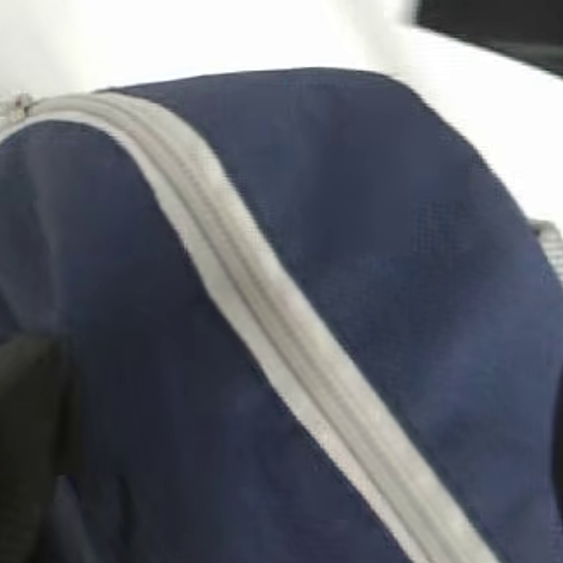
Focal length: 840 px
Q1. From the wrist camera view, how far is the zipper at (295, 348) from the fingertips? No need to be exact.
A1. 1 cm

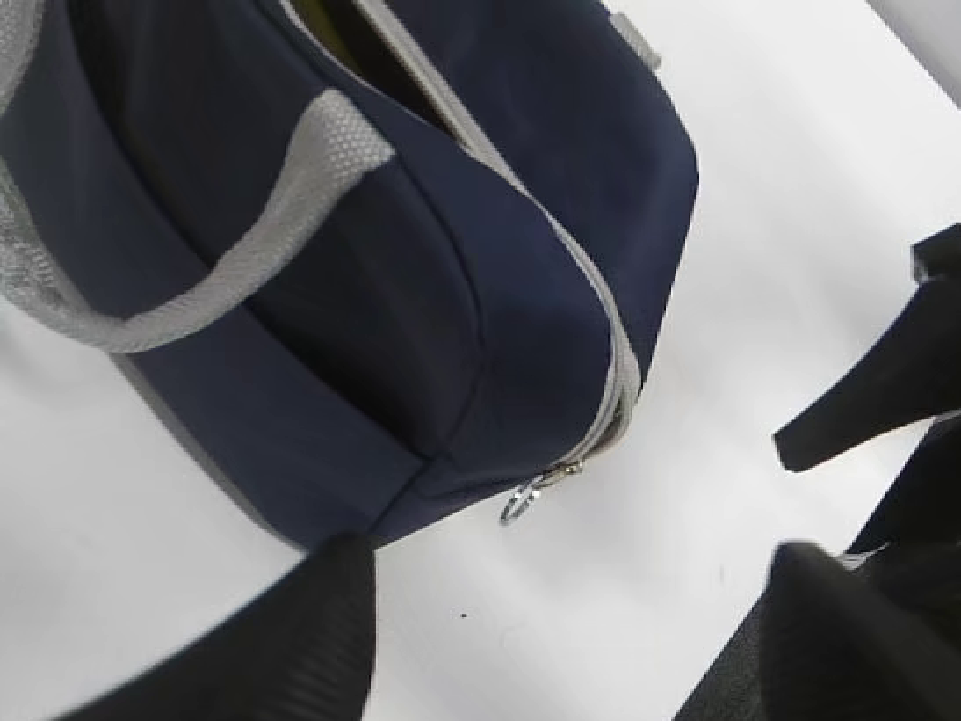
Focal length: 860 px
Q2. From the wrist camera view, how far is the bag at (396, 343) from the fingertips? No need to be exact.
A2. 12 cm

